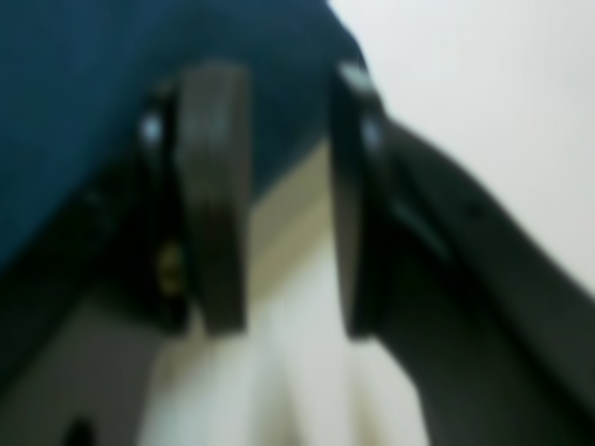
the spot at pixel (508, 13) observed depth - 19.6 cm
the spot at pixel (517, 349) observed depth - 6.2 cm
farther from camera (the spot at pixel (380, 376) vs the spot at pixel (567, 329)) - the spot at pixel (380, 376)
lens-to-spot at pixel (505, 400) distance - 6.7 cm
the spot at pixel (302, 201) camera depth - 19.5 cm
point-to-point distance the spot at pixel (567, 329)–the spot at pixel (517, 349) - 0.5 cm
